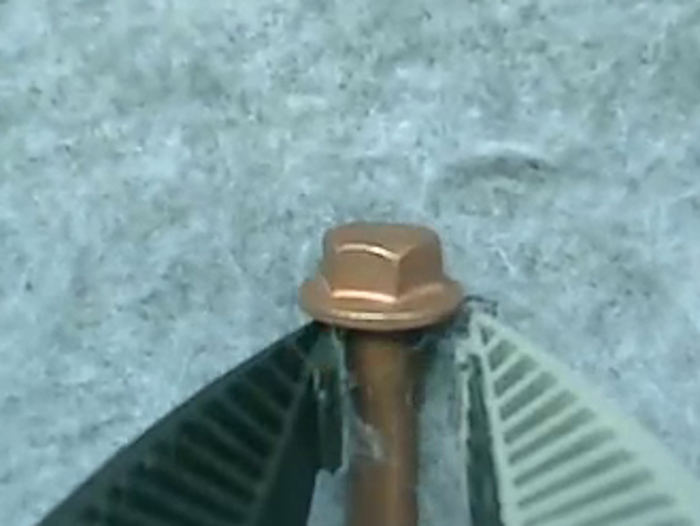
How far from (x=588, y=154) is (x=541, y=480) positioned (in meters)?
0.046

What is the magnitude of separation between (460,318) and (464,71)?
0.108 ft

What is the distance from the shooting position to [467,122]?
12.5 cm

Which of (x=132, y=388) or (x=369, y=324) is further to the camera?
(x=132, y=388)

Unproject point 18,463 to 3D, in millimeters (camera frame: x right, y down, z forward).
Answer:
(-48, 29, 144)

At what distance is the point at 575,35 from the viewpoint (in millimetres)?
121

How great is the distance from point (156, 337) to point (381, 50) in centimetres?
5.1

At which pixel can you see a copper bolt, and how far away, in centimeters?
(381, 326), 11.2 centimeters

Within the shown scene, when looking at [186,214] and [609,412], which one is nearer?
[609,412]

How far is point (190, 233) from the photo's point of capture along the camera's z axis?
134mm

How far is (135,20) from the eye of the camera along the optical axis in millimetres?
130

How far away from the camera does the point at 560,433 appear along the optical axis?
0.101 metres

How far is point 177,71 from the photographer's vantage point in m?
0.130

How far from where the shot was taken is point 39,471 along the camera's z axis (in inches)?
5.65

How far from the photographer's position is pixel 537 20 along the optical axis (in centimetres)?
12.2

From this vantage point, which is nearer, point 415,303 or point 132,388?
point 415,303

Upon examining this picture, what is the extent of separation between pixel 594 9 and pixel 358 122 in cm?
3.4

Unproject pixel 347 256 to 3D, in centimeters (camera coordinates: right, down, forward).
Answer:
(0.0, -0.1, 11.2)
